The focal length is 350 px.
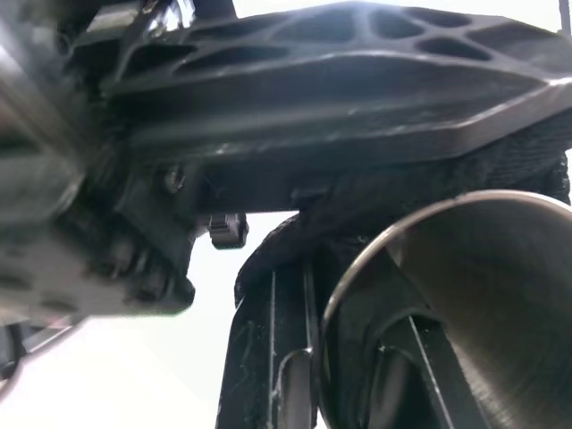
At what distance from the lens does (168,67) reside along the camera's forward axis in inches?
2.52

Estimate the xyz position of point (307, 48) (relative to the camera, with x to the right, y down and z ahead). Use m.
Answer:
(0.004, -0.028, 0.060)

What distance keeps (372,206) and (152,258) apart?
4.2 centimetres

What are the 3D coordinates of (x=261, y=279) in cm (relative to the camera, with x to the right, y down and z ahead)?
(-0.4, 1.2, 6.8)

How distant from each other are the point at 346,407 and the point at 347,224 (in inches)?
1.25

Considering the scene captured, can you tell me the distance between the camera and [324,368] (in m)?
0.062

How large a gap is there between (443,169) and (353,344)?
1.34 inches

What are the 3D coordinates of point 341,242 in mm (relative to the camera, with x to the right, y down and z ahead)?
(11, 5, 67)

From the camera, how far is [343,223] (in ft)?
0.215

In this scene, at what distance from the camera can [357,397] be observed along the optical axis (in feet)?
0.197

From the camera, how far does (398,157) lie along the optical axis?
0.192ft

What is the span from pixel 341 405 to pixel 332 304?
17 millimetres

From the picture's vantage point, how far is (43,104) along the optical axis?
0.203 ft

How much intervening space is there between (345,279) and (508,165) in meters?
0.036

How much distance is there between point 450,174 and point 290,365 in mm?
42

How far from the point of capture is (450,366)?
2.15 inches

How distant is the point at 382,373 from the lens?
5.7 centimetres

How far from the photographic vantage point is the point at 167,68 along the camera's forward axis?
64 millimetres
